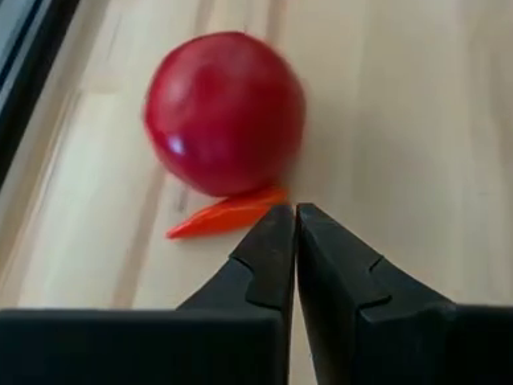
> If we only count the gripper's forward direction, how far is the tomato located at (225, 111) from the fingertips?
5.6 centimeters ahead.
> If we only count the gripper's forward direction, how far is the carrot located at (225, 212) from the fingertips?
7.0 centimeters ahead.
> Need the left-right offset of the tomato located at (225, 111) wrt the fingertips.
2.2 centimeters to the left, approximately.
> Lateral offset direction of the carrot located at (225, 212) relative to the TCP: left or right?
From what I can see, left.
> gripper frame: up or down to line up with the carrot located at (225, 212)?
Shift down.
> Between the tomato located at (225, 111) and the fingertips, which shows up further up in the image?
The tomato located at (225, 111) is further up in the image.
